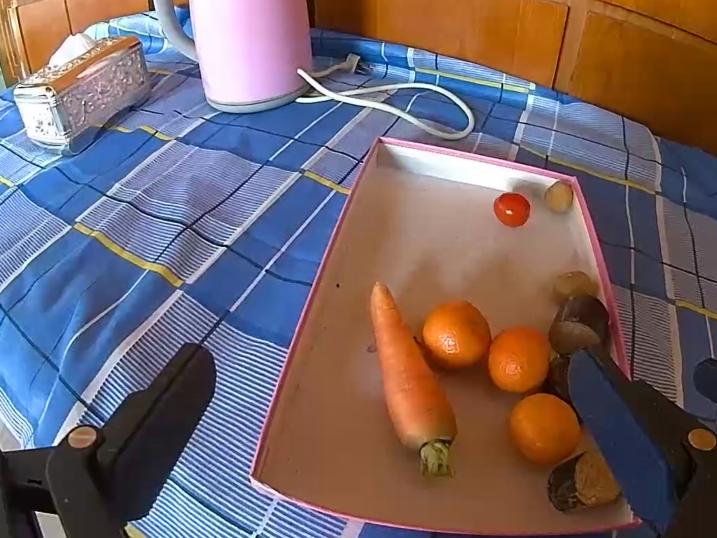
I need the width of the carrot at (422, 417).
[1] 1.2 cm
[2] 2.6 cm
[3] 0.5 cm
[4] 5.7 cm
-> [2] 2.6 cm
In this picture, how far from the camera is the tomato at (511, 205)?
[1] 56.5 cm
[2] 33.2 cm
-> [2] 33.2 cm
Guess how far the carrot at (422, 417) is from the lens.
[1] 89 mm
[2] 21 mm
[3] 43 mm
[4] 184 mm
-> [4] 184 mm
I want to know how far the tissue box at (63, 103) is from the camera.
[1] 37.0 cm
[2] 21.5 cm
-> [1] 37.0 cm
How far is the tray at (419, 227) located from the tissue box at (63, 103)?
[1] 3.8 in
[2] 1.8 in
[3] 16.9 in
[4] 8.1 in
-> [3] 16.9 in
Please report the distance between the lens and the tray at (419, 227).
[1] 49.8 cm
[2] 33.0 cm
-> [2] 33.0 cm
